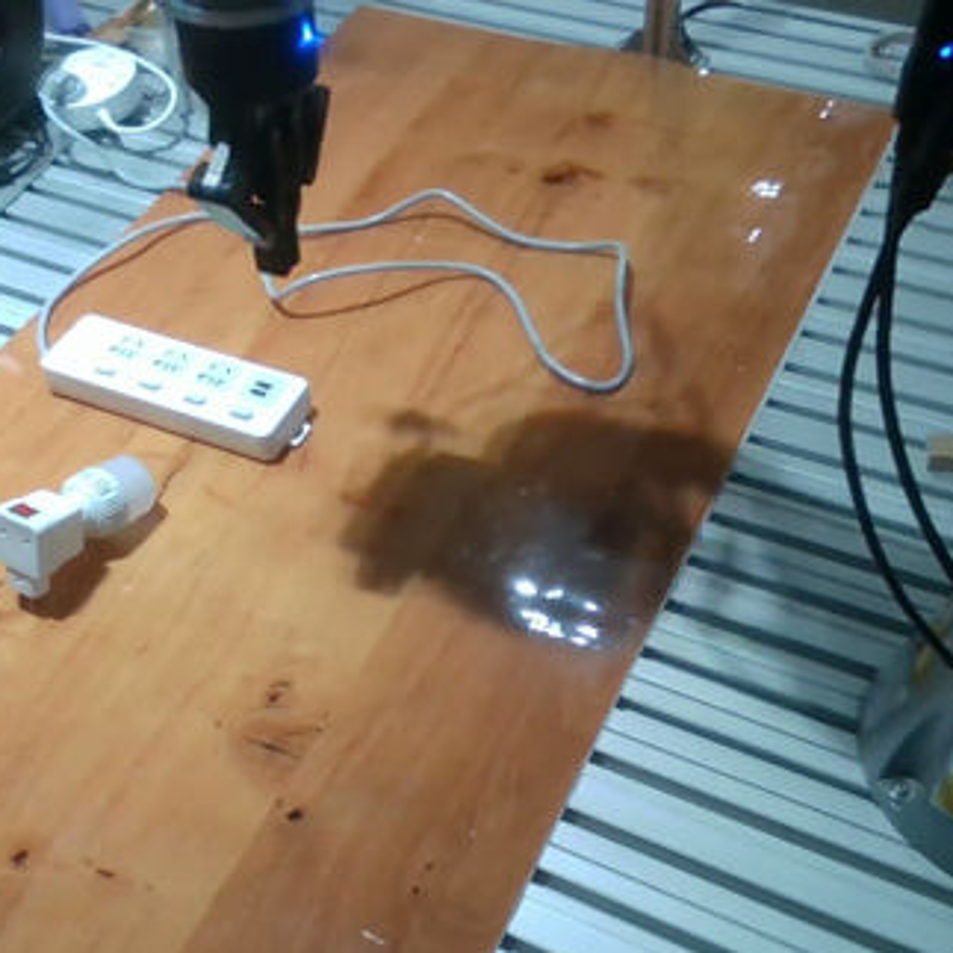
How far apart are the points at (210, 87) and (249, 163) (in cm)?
4.9
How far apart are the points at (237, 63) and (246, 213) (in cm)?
8.6
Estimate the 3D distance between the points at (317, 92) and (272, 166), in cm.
7.1
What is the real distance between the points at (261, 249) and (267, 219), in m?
0.024
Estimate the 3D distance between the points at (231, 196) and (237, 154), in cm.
2.3
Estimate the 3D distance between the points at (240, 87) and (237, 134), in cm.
2.7
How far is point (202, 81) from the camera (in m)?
0.723
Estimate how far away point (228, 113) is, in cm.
72.9
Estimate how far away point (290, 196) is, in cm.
81.5
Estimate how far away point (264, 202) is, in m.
0.785
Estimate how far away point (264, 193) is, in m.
0.780
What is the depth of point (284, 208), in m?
0.823
